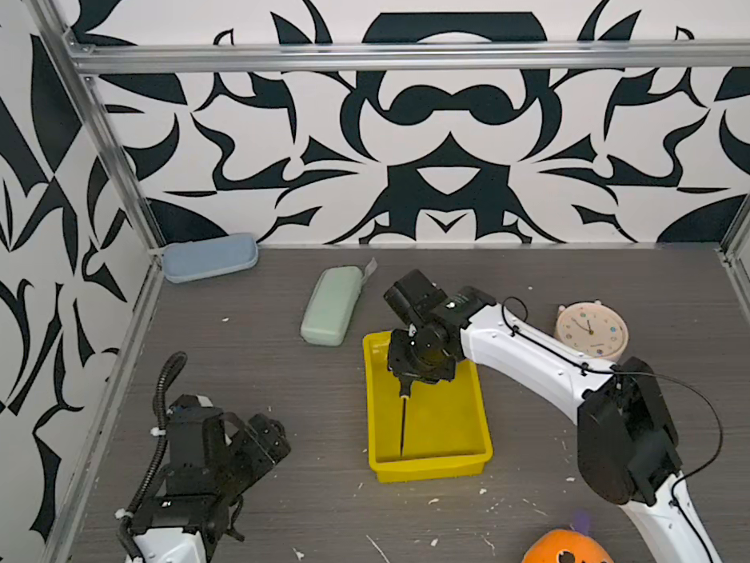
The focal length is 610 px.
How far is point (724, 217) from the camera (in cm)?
123.7
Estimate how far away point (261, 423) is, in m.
0.799
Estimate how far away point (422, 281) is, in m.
0.807
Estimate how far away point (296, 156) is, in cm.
112.6
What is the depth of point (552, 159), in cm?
113.1
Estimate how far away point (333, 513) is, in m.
0.891
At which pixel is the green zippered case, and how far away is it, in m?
(329, 313), 1.085 m
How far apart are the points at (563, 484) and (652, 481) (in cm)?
30.9
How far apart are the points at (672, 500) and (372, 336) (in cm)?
53.5
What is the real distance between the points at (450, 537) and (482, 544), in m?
0.046
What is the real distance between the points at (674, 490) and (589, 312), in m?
0.514
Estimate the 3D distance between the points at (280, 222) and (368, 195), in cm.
19.4
